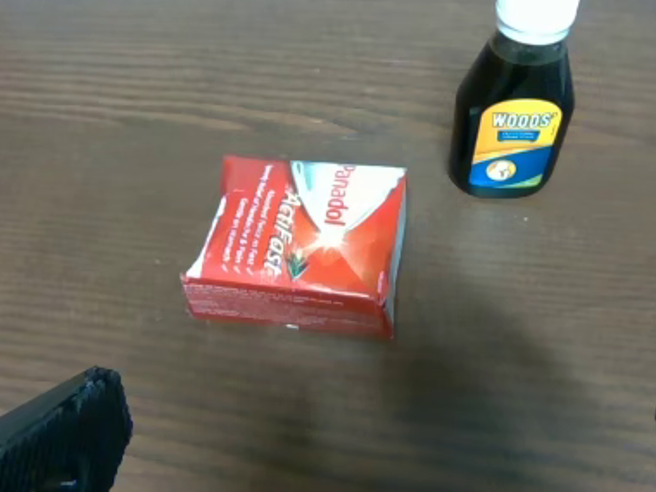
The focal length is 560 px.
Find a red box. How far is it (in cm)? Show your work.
Pixel: (297, 244)
Edge pixels: (207, 233), (399, 253)
Apparent size = √((399 − 207)² + (253 − 233)²) = 193 px
Real size ≈ 7.8 cm
Depth = focal length × real size / apparent size = 560 × 7.8 / 193 = 22.6 cm
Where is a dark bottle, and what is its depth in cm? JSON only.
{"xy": [517, 82], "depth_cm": 23.0}
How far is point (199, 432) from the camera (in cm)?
21.0
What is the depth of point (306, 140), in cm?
31.2
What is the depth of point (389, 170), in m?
0.251
